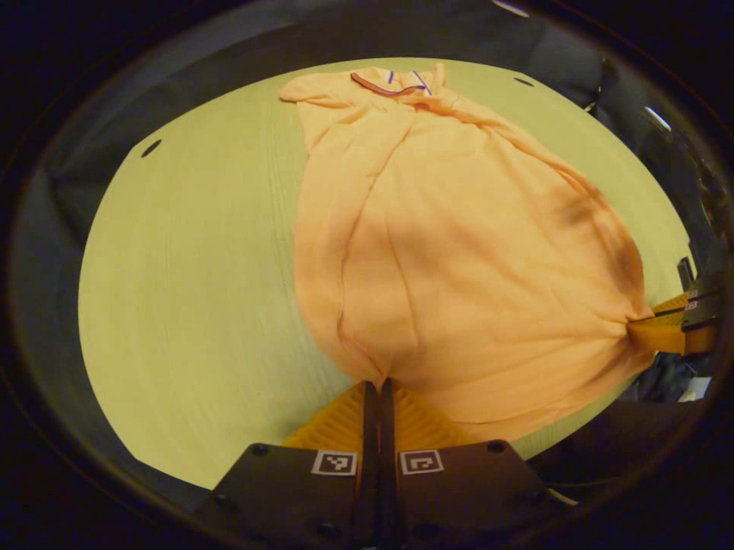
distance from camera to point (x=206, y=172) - 8.6 inches.
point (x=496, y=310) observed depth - 5.8 inches.
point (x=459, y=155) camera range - 7.7 inches.
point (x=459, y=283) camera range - 6.1 inches.
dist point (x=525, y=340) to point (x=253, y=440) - 8.4 inches.
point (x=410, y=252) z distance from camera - 6.5 inches.
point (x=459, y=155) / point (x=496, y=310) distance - 6.4 inches.
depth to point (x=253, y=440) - 4.9 inches.
